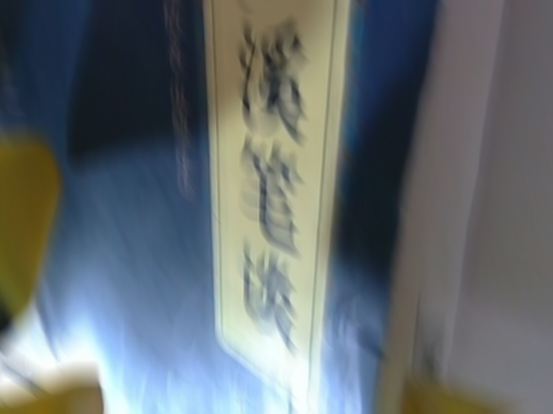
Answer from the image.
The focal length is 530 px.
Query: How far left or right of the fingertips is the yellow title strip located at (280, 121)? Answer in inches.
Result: right: 0.2
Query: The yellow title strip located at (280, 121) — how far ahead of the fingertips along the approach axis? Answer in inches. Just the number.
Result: 0.5
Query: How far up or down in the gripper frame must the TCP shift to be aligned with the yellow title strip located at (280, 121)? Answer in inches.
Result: up: 1.9
